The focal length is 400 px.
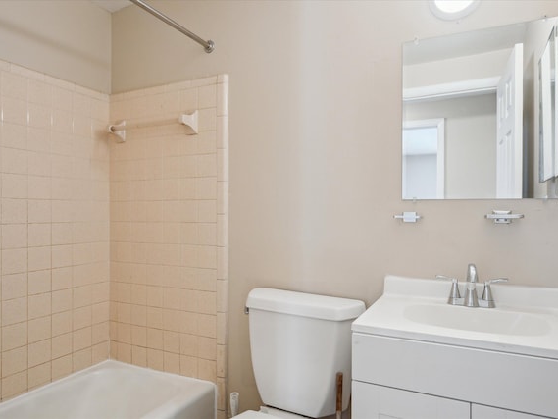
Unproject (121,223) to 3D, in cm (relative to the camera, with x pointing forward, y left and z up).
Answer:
(228, 89, -8)

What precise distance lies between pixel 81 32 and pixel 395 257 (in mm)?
1997

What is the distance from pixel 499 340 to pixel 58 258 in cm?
196

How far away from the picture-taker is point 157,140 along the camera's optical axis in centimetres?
215

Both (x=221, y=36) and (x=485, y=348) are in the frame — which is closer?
(x=485, y=348)

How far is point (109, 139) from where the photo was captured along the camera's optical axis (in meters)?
2.32

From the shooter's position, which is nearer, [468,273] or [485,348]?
[485,348]

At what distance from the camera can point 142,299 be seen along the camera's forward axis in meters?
2.20

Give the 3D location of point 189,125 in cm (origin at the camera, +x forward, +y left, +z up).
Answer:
(199, 44, 42)

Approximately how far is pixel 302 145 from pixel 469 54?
73cm

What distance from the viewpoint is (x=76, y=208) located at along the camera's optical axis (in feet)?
6.98

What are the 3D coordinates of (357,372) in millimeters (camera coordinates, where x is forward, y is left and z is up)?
(1222, -239, -495)

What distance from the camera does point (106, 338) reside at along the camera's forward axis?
230cm

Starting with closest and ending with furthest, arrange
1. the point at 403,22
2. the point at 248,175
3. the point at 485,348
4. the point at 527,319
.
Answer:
the point at 485,348 → the point at 527,319 → the point at 403,22 → the point at 248,175

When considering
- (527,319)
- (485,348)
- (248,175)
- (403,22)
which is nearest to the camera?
(485,348)

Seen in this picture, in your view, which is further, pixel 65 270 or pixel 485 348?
pixel 65 270

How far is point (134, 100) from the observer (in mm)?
2243

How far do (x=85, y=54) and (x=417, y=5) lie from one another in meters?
1.71

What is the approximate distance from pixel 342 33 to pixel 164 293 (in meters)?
1.54

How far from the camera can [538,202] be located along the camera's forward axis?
4.60 feet

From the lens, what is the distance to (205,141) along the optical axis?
200 cm

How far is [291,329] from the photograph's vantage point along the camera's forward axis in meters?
1.60

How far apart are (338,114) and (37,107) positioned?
4.75 ft
